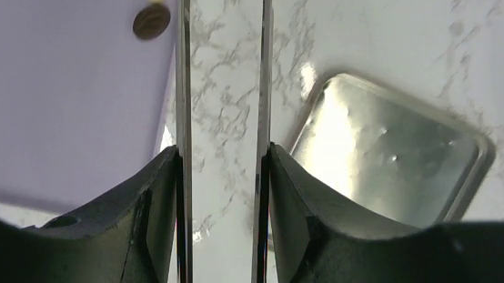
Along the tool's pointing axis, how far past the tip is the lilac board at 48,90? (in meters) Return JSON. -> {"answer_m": 0.137}
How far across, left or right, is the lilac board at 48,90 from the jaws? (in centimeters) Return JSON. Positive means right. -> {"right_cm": -15.8}
